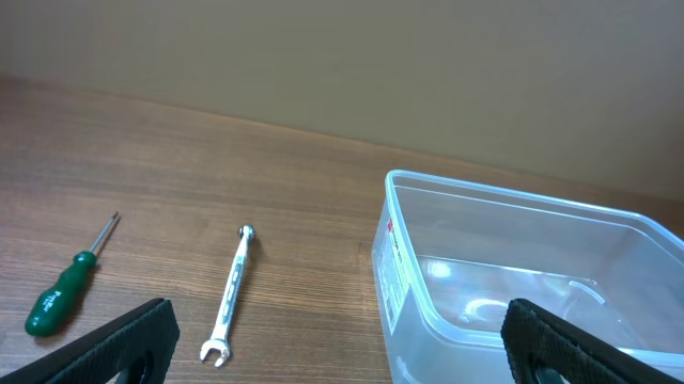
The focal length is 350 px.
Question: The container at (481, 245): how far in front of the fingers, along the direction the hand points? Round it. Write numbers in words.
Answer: twenty-five centimetres

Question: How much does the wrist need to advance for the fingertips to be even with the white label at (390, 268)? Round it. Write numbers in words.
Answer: fifteen centimetres

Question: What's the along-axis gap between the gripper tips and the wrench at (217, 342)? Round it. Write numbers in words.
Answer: ten centimetres

